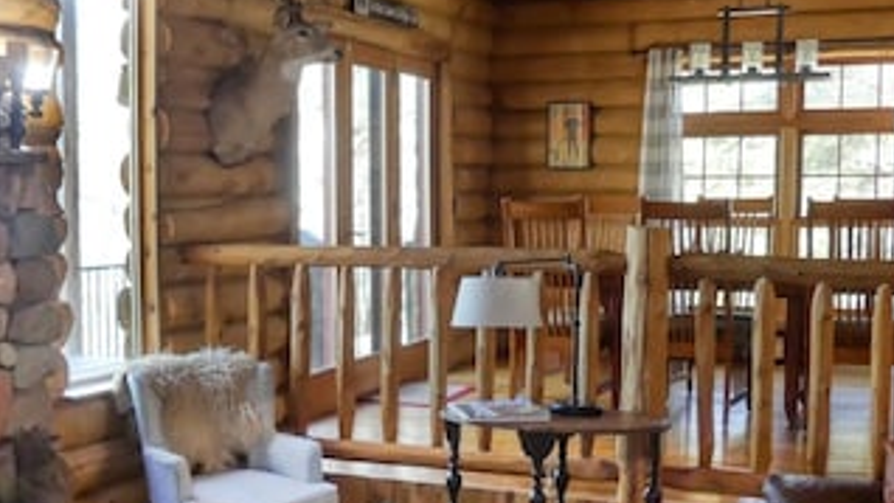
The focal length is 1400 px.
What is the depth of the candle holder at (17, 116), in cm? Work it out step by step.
Opposite edges: (14, 89), (16, 150)
True span ~ 18.4 cm
Span in pixels = sqrt((16 - 14)**2 + (150 - 89)**2) = 61 px
Distance from the camera = focal length * true span / span in pixels = 1400 * 18.4 / 61 = 422.3 cm
